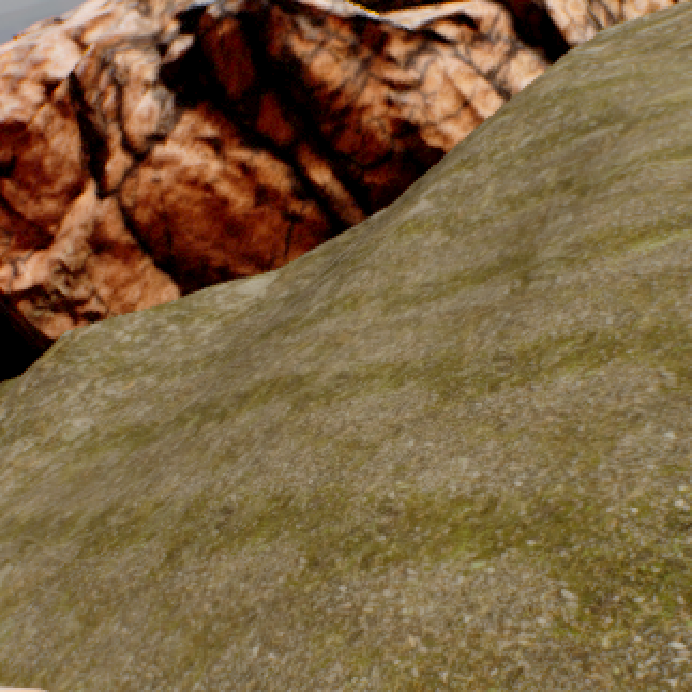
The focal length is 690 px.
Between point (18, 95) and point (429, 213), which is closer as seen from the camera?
point (429, 213)

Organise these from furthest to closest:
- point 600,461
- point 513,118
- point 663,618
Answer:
point 513,118 > point 600,461 > point 663,618

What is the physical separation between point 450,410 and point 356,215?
16.7m

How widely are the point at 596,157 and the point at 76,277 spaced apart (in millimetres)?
18724

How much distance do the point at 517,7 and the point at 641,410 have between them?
21473 mm

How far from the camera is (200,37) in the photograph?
24172 millimetres

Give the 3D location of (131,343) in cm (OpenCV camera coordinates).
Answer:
(-716, 1, 2318)

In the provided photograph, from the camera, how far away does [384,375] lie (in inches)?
416

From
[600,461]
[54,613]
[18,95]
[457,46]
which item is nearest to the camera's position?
[600,461]

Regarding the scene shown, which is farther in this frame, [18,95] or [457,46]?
[18,95]

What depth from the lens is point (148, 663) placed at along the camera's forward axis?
701 centimetres

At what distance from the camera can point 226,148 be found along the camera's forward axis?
24.5m

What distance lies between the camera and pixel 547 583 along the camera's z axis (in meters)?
5.13

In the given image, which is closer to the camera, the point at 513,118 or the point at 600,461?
the point at 600,461

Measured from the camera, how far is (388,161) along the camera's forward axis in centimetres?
2396

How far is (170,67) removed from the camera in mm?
24500

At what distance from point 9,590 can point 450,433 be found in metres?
8.53

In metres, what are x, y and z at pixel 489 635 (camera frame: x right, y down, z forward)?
(1.07, 2.16, 4.91)

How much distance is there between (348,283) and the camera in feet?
53.1

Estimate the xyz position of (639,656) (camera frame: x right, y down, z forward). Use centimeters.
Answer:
(188, 200, 420)

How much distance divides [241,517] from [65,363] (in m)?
17.1

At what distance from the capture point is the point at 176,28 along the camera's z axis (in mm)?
25132

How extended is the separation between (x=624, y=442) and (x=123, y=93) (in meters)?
23.9
